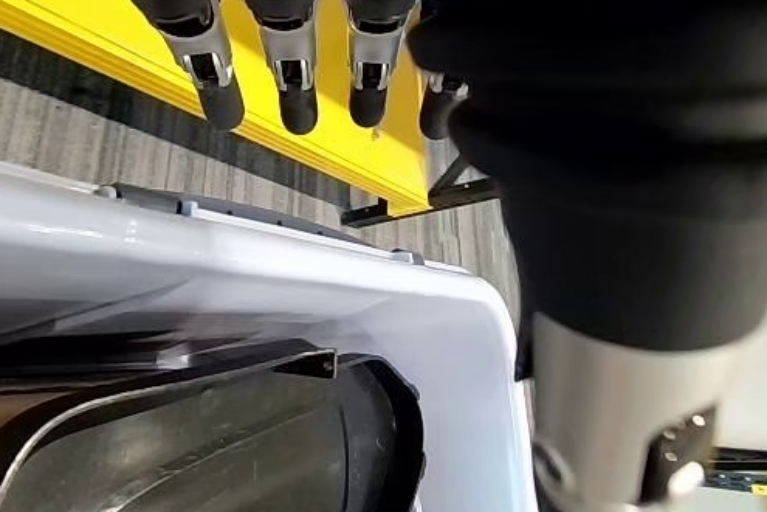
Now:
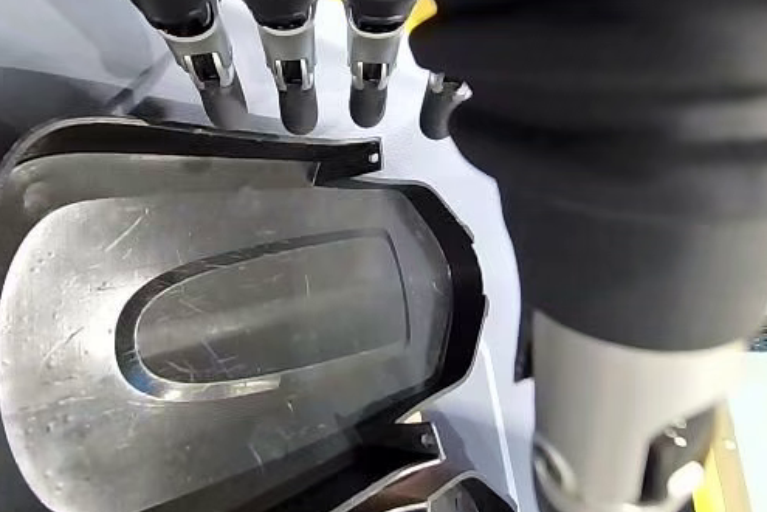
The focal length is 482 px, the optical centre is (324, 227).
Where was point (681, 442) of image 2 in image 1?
on the gripper
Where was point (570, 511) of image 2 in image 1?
on the gripper
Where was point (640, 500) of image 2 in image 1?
on the gripper
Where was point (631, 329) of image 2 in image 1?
on the gripper
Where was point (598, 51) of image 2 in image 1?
on the gripper
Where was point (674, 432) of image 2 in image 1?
on the gripper
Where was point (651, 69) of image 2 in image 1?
on the gripper
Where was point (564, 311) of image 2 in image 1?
on the gripper
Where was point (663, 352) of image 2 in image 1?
on the gripper
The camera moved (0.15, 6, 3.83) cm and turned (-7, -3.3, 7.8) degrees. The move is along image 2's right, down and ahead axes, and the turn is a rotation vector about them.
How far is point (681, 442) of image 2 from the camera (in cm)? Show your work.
Match in image 1: it moves with the camera, so can't triangulate
Depth by eye ≈ 6.2 cm
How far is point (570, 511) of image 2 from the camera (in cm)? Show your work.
Match in image 1: it moves with the camera, so can't triangulate
Depth by eye ≈ 7.4 cm
